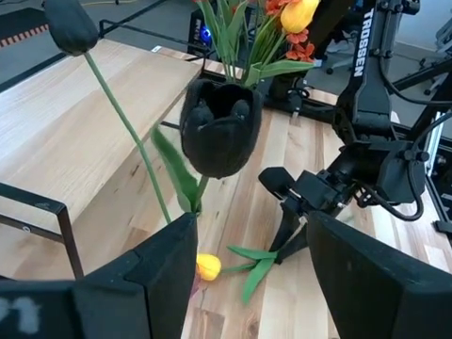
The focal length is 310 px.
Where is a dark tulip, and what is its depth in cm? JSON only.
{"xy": [72, 27], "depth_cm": 24.0}
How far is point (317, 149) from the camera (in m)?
0.69
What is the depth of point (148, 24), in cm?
333.0
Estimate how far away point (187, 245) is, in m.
0.09
